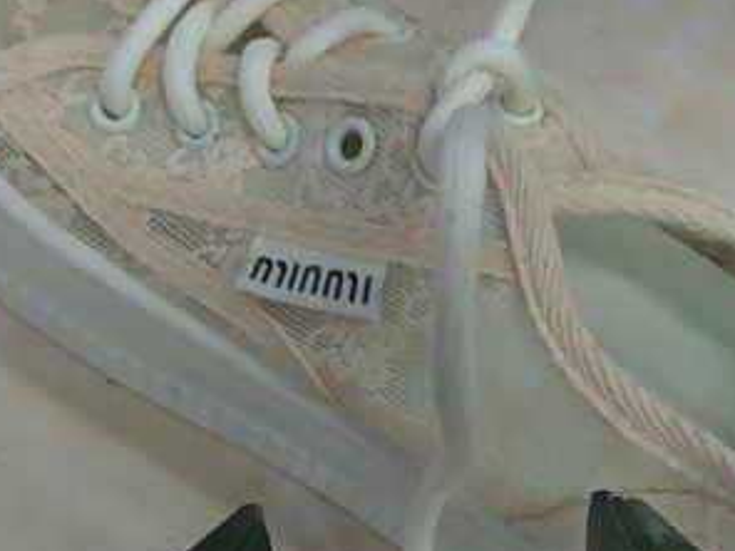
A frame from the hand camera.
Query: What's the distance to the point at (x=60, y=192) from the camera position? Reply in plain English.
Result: The estimated depth of the point at (x=60, y=192) from the camera is 18.9 cm.
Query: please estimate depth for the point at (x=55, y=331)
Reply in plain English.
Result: The photo places the point at (x=55, y=331) at a depth of 21.3 cm.
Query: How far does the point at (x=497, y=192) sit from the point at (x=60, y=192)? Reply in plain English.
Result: A string stretched from the point at (x=60, y=192) to the point at (x=497, y=192) would measure 7.6 cm.
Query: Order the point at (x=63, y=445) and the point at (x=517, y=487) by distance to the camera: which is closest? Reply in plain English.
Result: Between the point at (x=63, y=445) and the point at (x=517, y=487), the one more in the foreground is the point at (x=517, y=487).
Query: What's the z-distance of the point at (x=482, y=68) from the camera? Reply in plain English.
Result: The estimated depth of the point at (x=482, y=68) from the camera is 16.6 cm.
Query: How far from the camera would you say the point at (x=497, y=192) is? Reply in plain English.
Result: From the look of it, the point at (x=497, y=192) is 16.4 cm from the camera.
